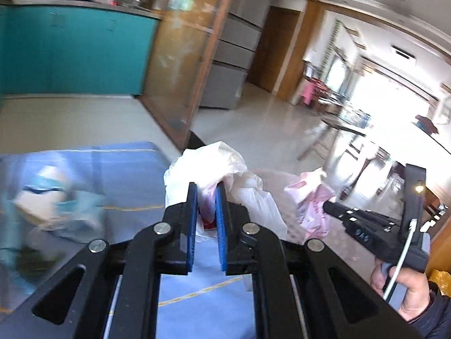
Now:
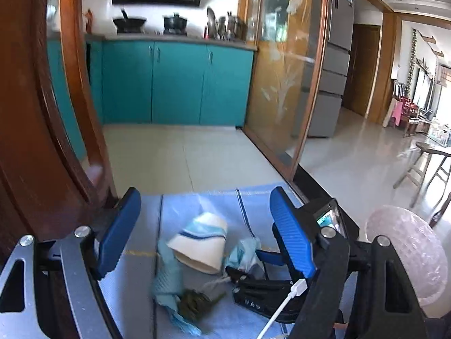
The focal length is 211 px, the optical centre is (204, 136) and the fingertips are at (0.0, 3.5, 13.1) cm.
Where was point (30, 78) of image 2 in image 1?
out of view
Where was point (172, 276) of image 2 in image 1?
[9, 231]
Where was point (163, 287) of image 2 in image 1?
[2, 242]
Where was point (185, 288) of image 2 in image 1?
[26, 246]
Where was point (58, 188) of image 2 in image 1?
out of view
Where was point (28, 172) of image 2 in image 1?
out of view
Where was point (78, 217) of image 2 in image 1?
out of view
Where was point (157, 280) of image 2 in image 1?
[0, 235]
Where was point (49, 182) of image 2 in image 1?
out of view
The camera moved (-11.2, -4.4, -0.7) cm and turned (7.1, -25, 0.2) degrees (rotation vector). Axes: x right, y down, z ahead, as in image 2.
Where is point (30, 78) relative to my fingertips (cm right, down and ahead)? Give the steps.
Match in image 1: out of view, so can't triangulate
Depth by eye ≈ 14.8 cm
Right of the camera ≈ -17.0 cm
Down from the camera ≈ -5.6 cm
Offset = (right, down, depth) - fingertips = (-17.0, -5.6, 14.8) - (0.0, 3.5, 13.1) = (-17.0, -9.1, 1.7) cm
Between the fingers? no
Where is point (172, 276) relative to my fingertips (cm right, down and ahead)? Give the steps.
Match in image 1: (9, 231)
Lens distortion: too large to triangulate
Depth by eye ≈ 22.8 cm
Right of the camera ≈ -4.1 cm
Down from the camera ≈ 18.3 cm
Offset = (right, down, depth) - fingertips = (-4.1, 18.3, 22.8) - (0.0, 3.5, 13.1) = (-4.1, 14.8, 9.7) cm
Between the fingers? no
